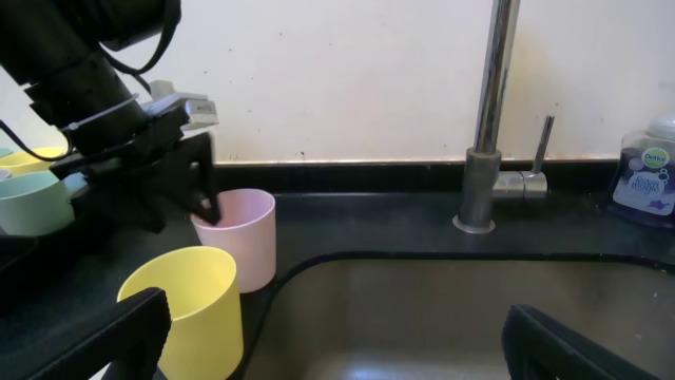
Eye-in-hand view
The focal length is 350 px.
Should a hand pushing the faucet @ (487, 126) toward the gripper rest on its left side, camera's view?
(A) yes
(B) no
(B)
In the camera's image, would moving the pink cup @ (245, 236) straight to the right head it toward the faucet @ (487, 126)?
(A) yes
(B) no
(A)
